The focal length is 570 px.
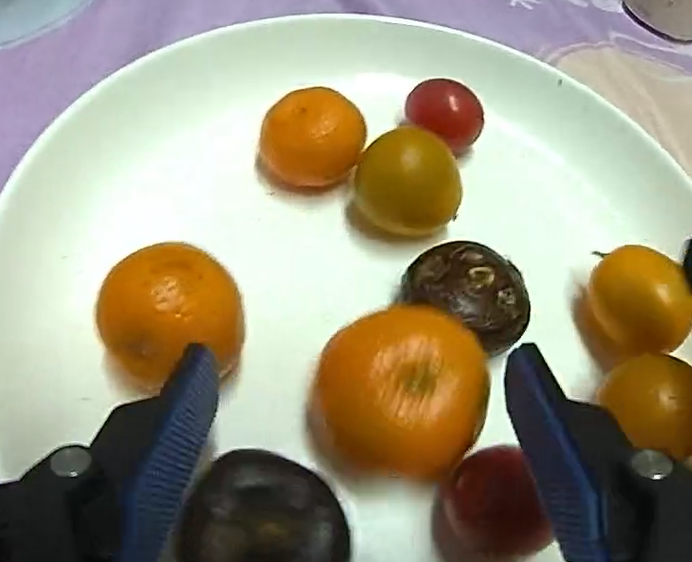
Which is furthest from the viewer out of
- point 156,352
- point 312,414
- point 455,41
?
point 455,41

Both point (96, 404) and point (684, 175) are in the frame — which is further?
point (684, 175)

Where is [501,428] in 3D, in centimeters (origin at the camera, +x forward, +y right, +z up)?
(16.4, 4.6, -4.6)

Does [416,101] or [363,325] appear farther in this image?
[416,101]

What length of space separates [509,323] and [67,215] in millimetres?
144

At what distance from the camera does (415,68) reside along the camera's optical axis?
0.234 meters

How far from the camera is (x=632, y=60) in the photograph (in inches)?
11.79

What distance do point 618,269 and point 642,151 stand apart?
0.074 meters

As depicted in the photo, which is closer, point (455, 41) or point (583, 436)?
point (583, 436)

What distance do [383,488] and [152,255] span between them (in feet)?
0.287

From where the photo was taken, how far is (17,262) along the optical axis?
14.9 cm

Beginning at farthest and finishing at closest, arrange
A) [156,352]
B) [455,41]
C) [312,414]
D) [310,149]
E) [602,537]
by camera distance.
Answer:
[455,41]
[310,149]
[312,414]
[156,352]
[602,537]

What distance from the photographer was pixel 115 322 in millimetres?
133

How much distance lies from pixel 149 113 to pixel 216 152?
0.030 meters

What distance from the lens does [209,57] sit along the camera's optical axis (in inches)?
8.27

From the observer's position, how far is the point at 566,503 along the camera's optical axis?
0.271 feet

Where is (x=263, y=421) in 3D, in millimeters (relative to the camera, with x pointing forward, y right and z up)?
(158, -23, -40)

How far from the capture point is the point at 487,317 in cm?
16.2

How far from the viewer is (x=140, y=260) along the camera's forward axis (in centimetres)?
13.6

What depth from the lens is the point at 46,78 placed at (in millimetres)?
243

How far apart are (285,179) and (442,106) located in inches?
2.62

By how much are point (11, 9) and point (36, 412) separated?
0.906ft

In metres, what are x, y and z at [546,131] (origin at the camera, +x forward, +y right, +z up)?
(0.228, 0.087, 0.063)
